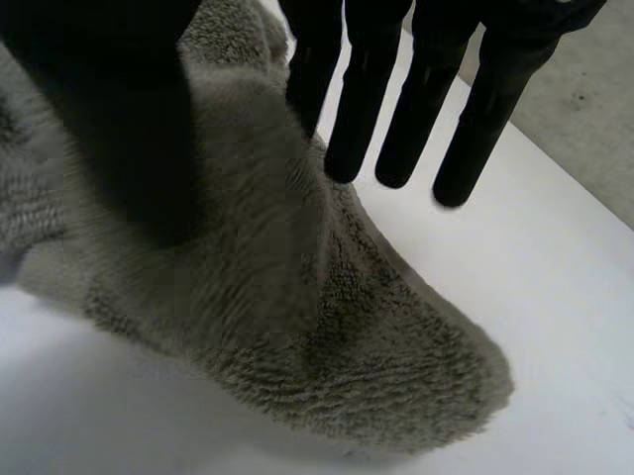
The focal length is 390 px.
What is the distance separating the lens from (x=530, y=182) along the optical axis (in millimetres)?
426

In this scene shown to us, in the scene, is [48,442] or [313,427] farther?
[313,427]

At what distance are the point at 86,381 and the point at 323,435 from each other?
0.245 ft

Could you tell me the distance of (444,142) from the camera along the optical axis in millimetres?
372

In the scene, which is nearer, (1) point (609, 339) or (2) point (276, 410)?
(2) point (276, 410)

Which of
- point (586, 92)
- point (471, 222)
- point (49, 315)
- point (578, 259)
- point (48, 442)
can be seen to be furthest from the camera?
point (586, 92)

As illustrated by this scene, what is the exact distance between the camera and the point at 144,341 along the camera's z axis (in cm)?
12.0

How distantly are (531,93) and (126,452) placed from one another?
62.4 centimetres

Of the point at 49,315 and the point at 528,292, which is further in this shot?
the point at 528,292

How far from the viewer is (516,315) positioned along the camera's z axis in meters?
0.241

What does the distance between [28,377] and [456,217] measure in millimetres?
262

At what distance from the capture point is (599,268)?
357mm

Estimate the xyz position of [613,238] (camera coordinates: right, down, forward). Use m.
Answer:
(0.342, 0.005, 0.441)

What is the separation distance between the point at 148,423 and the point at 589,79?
61.6cm

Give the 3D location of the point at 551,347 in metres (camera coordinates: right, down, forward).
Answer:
(0.145, 0.069, 0.236)

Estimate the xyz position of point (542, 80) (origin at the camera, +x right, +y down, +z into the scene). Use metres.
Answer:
(0.315, -0.212, 0.533)

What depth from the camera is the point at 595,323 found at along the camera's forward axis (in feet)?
0.930

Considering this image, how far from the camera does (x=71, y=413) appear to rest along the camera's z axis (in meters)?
0.107

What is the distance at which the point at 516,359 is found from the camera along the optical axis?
0.701ft

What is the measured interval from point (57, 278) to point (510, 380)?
208 millimetres

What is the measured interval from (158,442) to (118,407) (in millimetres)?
16

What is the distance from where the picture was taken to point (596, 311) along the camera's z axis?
0.296 meters

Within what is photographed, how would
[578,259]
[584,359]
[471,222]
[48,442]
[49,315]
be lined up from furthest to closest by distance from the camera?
[578,259] > [471,222] > [584,359] > [49,315] > [48,442]
